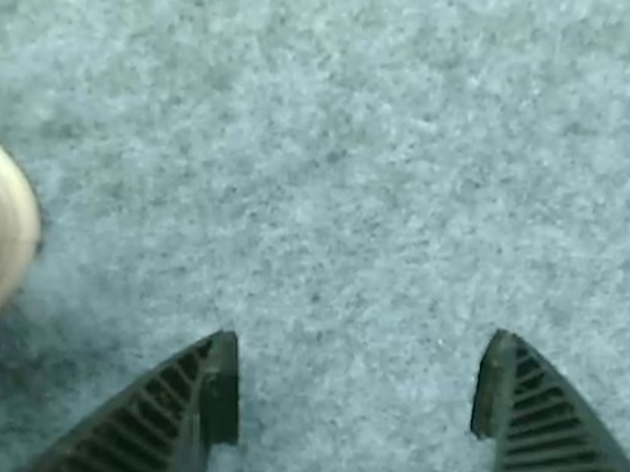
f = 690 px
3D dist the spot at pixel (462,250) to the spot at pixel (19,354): 9 centimeters.
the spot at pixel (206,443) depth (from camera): 11 centimeters.
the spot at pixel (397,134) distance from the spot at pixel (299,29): 3 centimeters.
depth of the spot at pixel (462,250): 14 centimeters.
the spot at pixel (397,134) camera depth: 14 centimeters.
